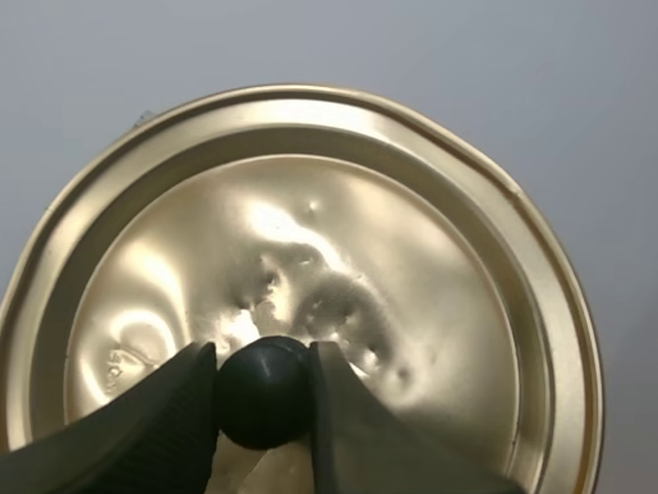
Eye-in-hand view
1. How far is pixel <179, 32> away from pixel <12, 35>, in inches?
About 4.8 inches.
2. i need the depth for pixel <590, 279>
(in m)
Pixel <590, 279> sits about 0.399 meters away.
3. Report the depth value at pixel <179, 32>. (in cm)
I'd estimate 38.0 centimeters.
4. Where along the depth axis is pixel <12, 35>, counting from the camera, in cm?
Close to 35.9 centimeters.
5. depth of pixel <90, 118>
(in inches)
About 15.1 inches.
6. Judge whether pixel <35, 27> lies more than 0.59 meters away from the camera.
no
